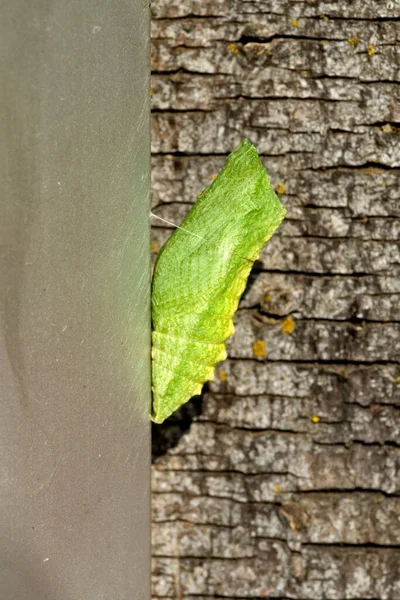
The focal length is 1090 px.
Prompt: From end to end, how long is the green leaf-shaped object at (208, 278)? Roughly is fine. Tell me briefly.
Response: Measured end to end, the green leaf-shaped object at (208, 278) is approximately 1 inch.

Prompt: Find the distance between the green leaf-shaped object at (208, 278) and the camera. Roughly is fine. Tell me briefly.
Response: In this image, the depth of the green leaf-shaped object at (208, 278) is roughly 4 inches.

